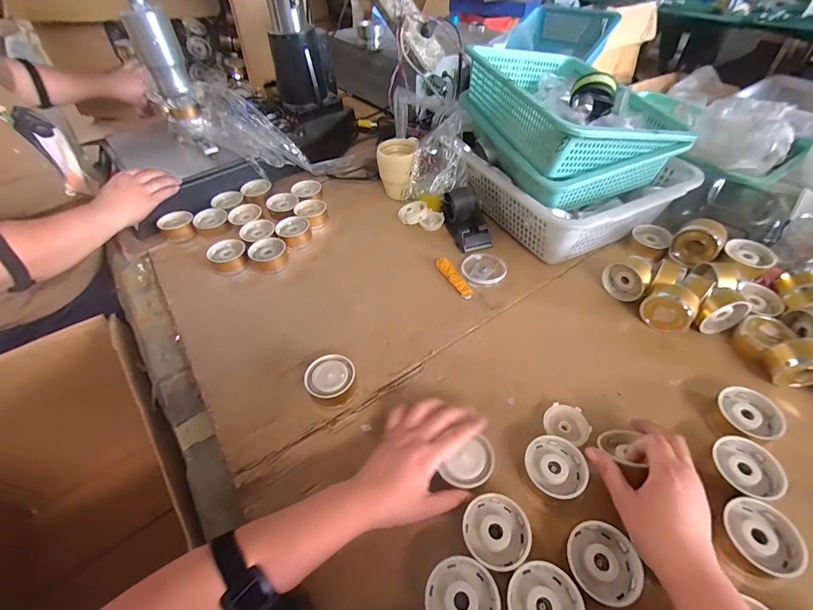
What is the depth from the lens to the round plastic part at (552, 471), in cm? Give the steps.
Opposite edges: (524, 467), (588, 467)
True span across the view ≈ 7.5 cm
Span in the image = 588 - 524 = 64 px
Focal length ≈ 370 px
Depth = focal length · true span / span in the image = 370 · 7.5 / 64 = 43.4 cm
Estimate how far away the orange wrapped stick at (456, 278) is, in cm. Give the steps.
Opposite edges: (438, 258), (470, 298)
True span across the view ≈ 9.1 cm
Span in the image = √((470 - 438)² + (298 - 258)²) = 51 px
Depth = focal length · true span / span in the image = 370 · 9.1 / 51 = 66.0 cm
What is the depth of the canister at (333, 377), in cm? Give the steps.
Opposite edges: (303, 379), (356, 379)
True span across the view ≈ 7.2 cm
Span in the image = 356 - 303 = 53 px
Depth = focal length · true span / span in the image = 370 · 7.2 / 53 = 50.3 cm
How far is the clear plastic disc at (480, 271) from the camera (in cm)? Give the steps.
Opposite edges: (460, 269), (507, 269)
True span across the view ≈ 8.5 cm
Span in the image = 507 - 460 = 47 px
Depth = focal length · true span / span in the image = 370 · 8.5 / 47 = 66.9 cm
